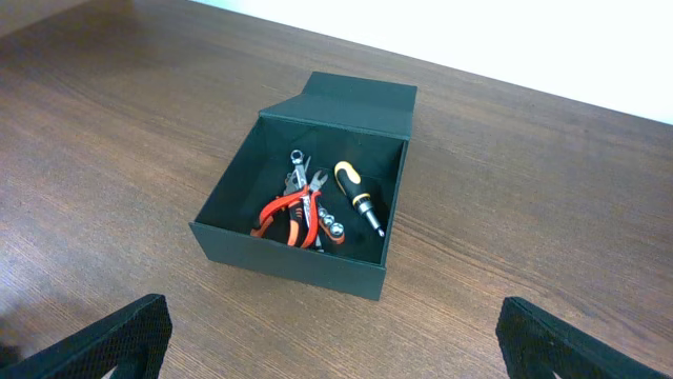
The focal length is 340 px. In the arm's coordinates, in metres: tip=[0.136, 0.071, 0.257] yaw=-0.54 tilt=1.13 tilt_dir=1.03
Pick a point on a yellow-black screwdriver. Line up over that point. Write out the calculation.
Yellow-black screwdriver: pixel (349, 180)
Where the gripper would land: below the image
Offset right in the image ≈ 0.021 m
Offset up in the image ≈ 0.263 m
Image right, in the arm's axes = (cos(yaw), sin(yaw)) = (cos(-0.54), sin(-0.54)) = (0.858, -0.514)
Image up, in the arm's axes = (-sin(yaw), cos(yaw)) = (0.514, 0.858)
Move = offset right × image right + offset up × image up = 0.021 × (0.858, -0.514) + 0.263 × (0.514, 0.858) = (0.153, 0.215) m
New position = tip + move = (0.136, 0.071) + (0.153, 0.215) = (0.289, 0.286) m
Length of the move = √(0.153² + 0.215²) = 0.264 m
Lined up before moving (within 0.02 m)? 0.264 ≥ 0.02, so no
